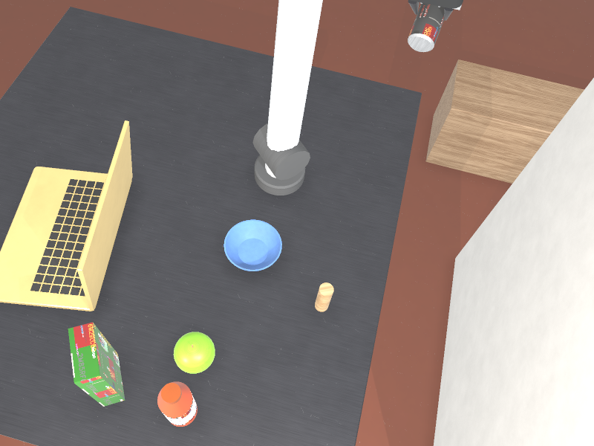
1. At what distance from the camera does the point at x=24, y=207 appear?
Roughly 109.8 cm.
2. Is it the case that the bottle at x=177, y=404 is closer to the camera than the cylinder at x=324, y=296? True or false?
True.
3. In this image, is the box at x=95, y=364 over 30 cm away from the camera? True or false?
True.
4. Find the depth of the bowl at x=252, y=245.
Roughly 110.2 cm.
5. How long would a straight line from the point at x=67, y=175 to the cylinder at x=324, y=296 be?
Roughly 62.8 cm.
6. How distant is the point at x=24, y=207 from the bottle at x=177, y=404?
Roughly 57.4 cm.
